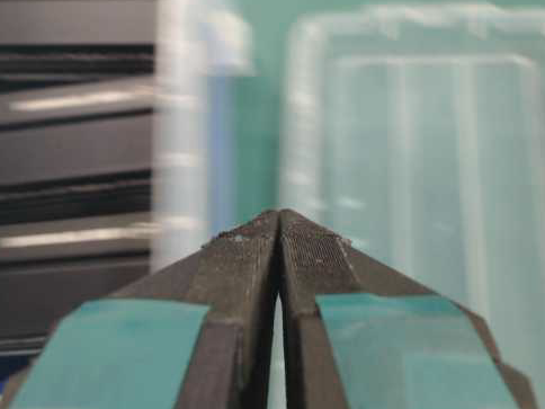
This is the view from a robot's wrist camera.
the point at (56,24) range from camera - 16.0 in
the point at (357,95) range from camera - 20.0 in
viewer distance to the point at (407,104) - 19.7 in
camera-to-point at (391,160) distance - 19.0 in
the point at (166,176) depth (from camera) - 12.3 in
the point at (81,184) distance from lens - 14.7 in
